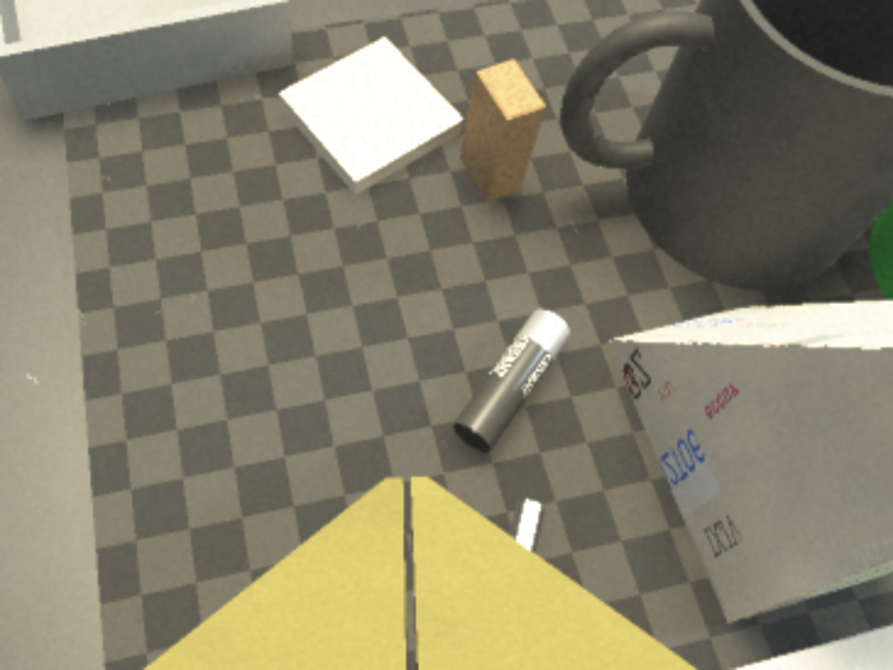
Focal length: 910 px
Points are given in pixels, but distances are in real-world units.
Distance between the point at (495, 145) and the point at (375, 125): 5.3cm
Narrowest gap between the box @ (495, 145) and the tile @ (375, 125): 1.0cm
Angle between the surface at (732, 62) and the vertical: 0°
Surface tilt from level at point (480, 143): 90°
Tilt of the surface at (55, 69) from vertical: 0°
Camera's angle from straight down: 26°
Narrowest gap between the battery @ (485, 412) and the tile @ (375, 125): 7.7cm
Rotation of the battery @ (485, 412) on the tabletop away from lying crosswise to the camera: 56°
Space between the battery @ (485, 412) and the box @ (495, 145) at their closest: 5.0cm
